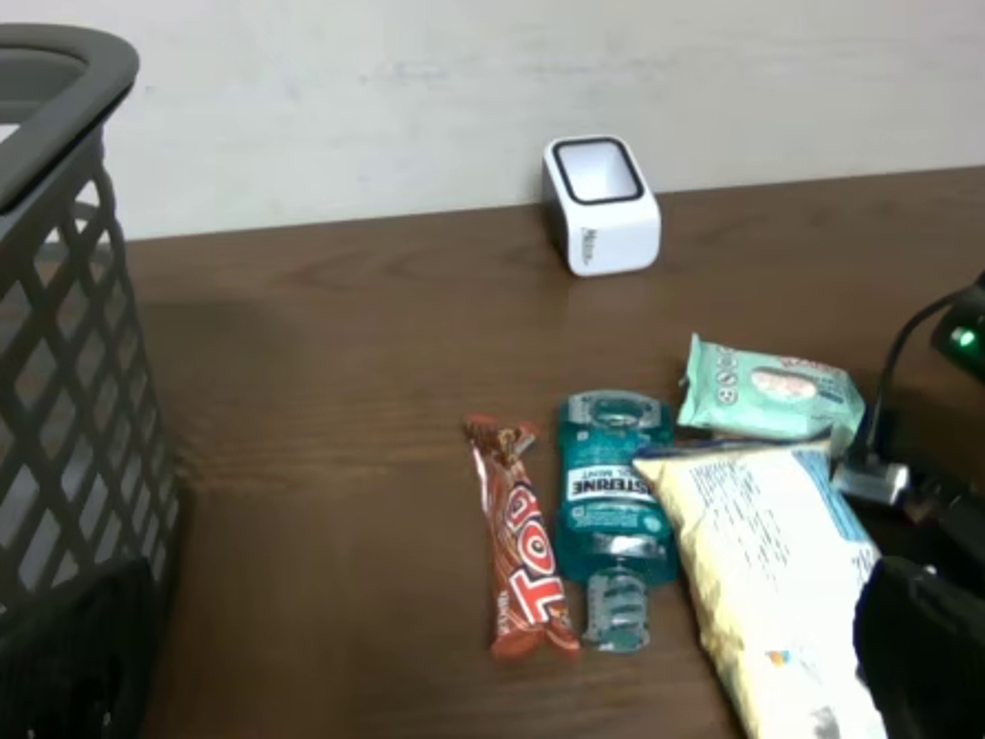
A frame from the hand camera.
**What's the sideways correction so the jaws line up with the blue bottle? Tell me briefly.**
Best guess: 2.5 inches to the right.

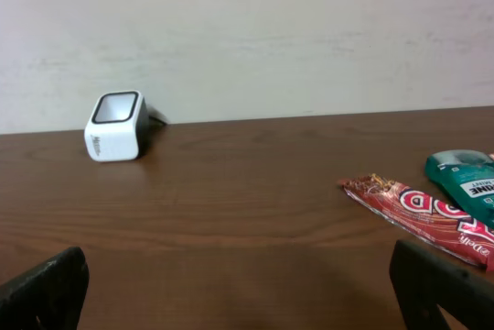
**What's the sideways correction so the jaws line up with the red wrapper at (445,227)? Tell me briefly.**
Best guess: 8.0 inches to the right.

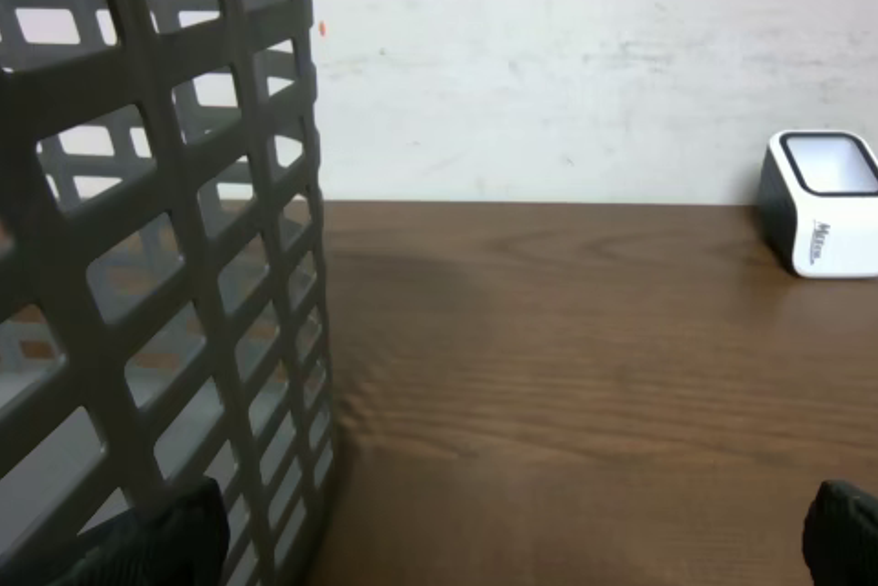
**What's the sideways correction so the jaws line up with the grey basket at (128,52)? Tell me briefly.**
Best guess: 2.8 inches to the left.

